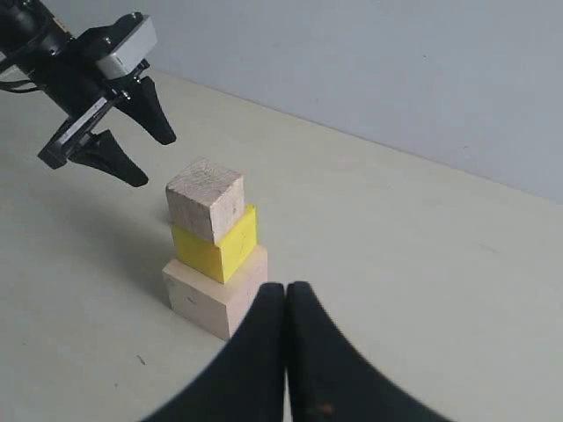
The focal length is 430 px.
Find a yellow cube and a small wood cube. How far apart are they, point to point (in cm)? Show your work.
Yellow cube: at (220, 259), depth ~ 40.6 cm
Small wood cube: at (206, 193), depth ~ 37.1 cm
Difference in the image plane ~ 6.2 cm
Depth difference = 40.6 - 37.1 = 3.5 cm
Total distance = sqrt(difference in the image plane**2 + depth difference**2) = sqrt(6.2**2 + 3.5**2) = 7.1 cm
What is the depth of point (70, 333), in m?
0.49
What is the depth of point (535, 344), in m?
0.48
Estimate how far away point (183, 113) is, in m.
0.81
